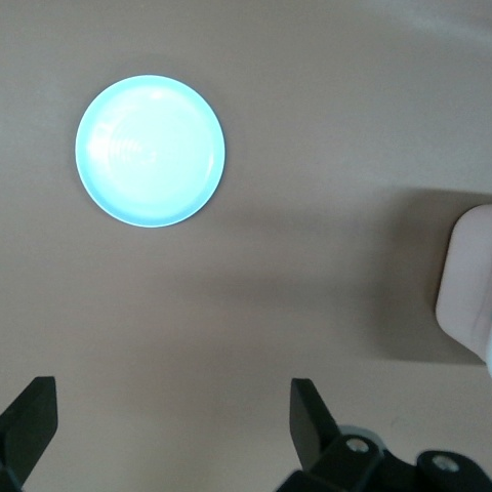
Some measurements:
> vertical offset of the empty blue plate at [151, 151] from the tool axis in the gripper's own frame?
Up: 15.8 cm
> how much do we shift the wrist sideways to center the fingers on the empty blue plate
Left: 5.0 cm
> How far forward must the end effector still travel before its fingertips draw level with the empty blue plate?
Roughly 35.6 cm
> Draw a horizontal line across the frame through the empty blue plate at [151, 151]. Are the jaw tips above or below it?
Below
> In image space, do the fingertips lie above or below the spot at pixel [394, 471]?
Above
